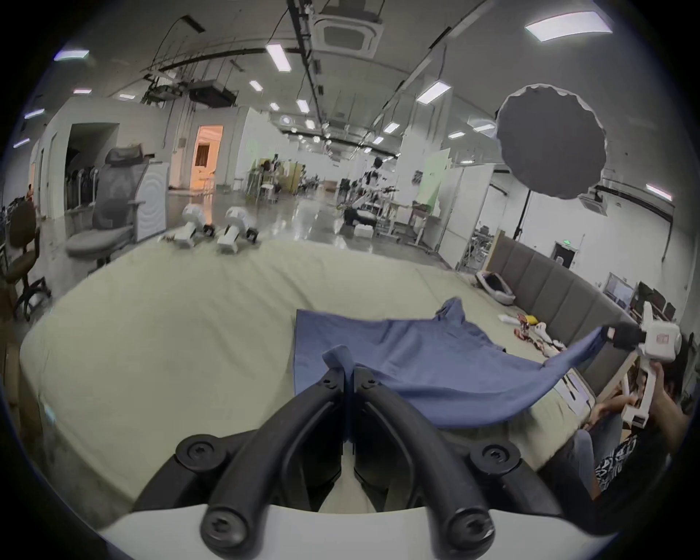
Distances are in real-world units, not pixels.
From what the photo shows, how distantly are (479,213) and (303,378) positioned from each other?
3.117m

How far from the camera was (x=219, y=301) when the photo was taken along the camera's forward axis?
468mm

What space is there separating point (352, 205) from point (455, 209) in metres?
2.099

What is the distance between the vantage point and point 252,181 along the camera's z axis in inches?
216.16

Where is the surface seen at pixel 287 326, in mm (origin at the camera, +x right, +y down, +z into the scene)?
(-146, 107, 460)

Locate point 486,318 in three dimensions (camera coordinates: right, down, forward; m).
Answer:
(0.585, 0.162, 0.753)

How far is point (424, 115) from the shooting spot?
475.3 cm

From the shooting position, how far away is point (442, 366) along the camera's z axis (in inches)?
17.50

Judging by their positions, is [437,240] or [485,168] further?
[437,240]

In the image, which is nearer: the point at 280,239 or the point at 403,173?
the point at 280,239

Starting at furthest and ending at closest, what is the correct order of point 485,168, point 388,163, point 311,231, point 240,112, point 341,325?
point 388,163 > point 240,112 > point 311,231 > point 485,168 > point 341,325

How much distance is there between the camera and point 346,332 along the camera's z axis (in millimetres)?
490

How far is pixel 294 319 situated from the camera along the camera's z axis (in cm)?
49.3

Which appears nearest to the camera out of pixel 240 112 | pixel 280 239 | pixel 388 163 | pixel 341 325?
pixel 341 325

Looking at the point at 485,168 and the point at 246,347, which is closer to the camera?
the point at 246,347

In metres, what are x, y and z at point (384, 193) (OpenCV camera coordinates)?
(0.709, -1.824, 4.032)

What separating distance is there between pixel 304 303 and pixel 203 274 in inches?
13.88

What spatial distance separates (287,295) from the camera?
581 millimetres

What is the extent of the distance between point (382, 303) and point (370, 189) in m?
3.810

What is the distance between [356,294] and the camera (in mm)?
684

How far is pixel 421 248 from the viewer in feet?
13.233

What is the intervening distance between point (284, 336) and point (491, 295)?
1093 millimetres

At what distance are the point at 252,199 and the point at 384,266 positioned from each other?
5.463 m
